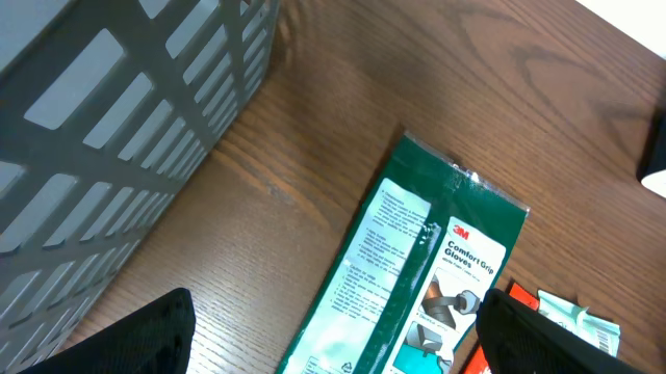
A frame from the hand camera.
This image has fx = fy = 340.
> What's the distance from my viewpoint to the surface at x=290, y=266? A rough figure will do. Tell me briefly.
0.29 m, roughly.
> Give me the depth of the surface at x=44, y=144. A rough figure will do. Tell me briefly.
Approximately 0.08 m.
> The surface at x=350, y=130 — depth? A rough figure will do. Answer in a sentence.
It's roughly 0.31 m from the lens.
